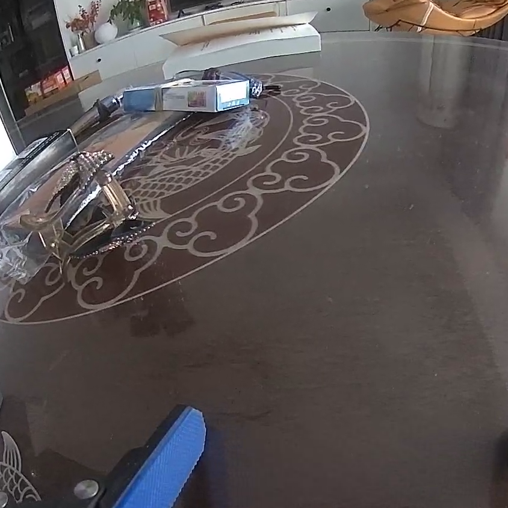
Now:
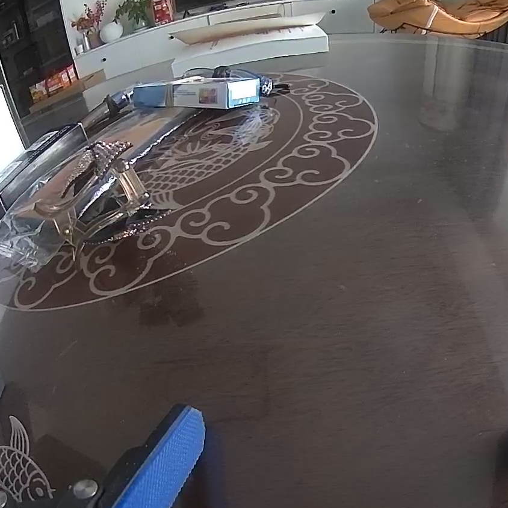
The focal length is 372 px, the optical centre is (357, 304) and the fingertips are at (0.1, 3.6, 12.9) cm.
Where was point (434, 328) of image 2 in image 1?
[426, 341]
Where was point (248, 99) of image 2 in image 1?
[237, 102]
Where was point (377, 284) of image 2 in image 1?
[367, 297]
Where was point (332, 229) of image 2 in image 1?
[321, 239]
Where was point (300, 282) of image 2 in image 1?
[288, 296]
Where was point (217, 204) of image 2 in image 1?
[204, 212]
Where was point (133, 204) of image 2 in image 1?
[118, 215]
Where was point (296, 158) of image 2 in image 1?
[285, 163]
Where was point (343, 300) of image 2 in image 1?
[333, 312]
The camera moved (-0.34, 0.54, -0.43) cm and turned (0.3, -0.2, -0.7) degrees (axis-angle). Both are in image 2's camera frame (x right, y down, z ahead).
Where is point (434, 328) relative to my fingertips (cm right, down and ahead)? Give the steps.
Same point in image 1: (426, 341)
Lens distortion: small
Without the rotation = (426, 341) rotated by (-0.3, 0.2, 0.7) degrees = (427, 344)
Shift in y = 344 - 328 = 16 px
Pixels from centre = 344 - 304 = 40 px
Depth = (focal length * move down - pixels from centre * move ahead) / shift = (372 * 0.54 - 40 * (-0.43)) / 16 = (200.88 - (-17.2)) / 16 = 218.08 / 16 = 13.6 cm
Right of the camera = (x - centre x) * depth / focal length = (434 - 357) * 13.6 / 372 = 2.8 cm
Down from the camera = (y - centre y) * depth / focal length = (328 - 304) * 13.6 / 372 = 0.9 cm
Offset = (right, down, depth) - fingertips = (2.8, 0.9, 13.6) - (0.1, 3.6, 12.9) = (2.7, -2.7, 0.7) cm
Between the fingers? no
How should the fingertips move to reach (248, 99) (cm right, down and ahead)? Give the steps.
Same point in image 1: (237, 102)
Lens distortion: too large to triangulate
Estimated depth ~ 25.7 cm
Right of the camera ~ -8.8 cm
Down from the camera ~ -16.5 cm
Offset = (right, down, depth) - fingertips = (-8.8, -16.5, 25.7) - (0.1, 3.6, 12.9) = (-8.9, -20.1, 12.8) cm
Between the fingers? no
